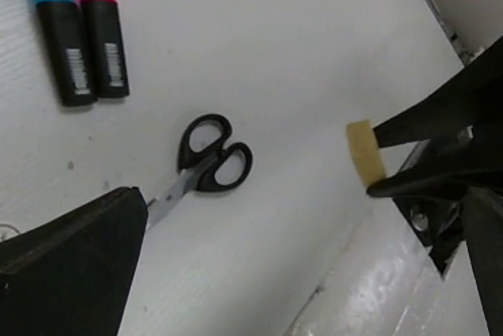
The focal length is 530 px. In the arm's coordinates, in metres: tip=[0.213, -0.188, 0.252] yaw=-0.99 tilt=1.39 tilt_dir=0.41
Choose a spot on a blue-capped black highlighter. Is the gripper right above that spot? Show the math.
Blue-capped black highlighter: pixel (57, 10)
Spot straight below the gripper: (36, 296)
Offset right in the image ≈ -0.030 m (measured parallel to the ground, though from here the point appears right of the landing spot)
Offset up in the image ≈ 0.186 m
Image right, in the arm's axes = (cos(yaw), sin(yaw)) = (cos(-0.99), sin(-0.99)) = (0.549, -0.836)
Image up, in the arm's axes = (-sin(yaw), cos(yaw)) = (0.836, 0.549)
Move = offset right × image right + offset up × image up = -0.030 × (0.549, -0.836) + 0.186 × (0.836, 0.549) = (0.139, 0.127) m
Target = tip + move = (0.213, -0.188) + (0.139, 0.127) = (0.352, -0.061) m
Distance to move = √(0.139² + 0.127²) = 0.188 m
Lined up (within 0.02 m)? 0.188 ≥ 0.02, so no
